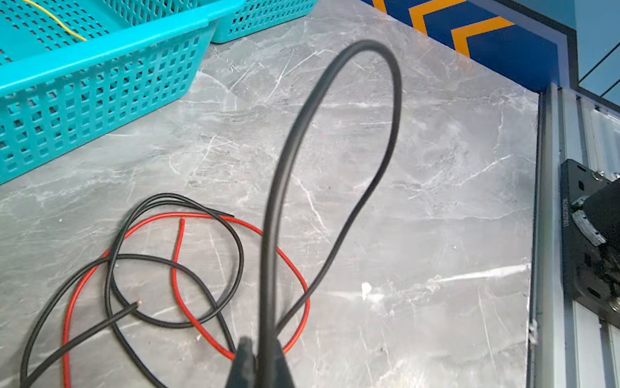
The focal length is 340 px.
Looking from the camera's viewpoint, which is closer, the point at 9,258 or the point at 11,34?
the point at 9,258

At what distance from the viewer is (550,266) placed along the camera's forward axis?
355 millimetres

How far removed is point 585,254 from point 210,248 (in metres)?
0.353

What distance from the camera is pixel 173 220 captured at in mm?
244

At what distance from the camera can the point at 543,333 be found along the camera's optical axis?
30.7 centimetres

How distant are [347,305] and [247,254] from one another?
0.262 ft

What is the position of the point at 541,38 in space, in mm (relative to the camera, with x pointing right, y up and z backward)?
(359, 232, -575)

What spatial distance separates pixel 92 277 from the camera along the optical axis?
0.668 feet

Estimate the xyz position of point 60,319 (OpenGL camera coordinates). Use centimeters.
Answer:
(-14.6, -6.9, -18.6)

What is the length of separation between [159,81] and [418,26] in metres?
0.536

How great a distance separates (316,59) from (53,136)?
1.027 feet

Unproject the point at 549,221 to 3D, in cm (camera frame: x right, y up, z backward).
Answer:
(24.1, -2.4, -39.3)

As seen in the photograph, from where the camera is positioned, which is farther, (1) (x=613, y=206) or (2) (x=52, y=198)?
(1) (x=613, y=206)

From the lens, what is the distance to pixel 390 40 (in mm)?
524

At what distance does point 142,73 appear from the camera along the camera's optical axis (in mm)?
232

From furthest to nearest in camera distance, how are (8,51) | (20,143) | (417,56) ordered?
(417,56)
(8,51)
(20,143)

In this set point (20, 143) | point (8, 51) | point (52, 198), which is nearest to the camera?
point (20, 143)

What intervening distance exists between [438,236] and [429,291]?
5.6 centimetres

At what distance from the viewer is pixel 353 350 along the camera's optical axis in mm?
240

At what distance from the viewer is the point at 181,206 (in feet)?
0.829

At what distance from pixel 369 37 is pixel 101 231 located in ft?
1.466

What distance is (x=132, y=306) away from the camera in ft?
0.657
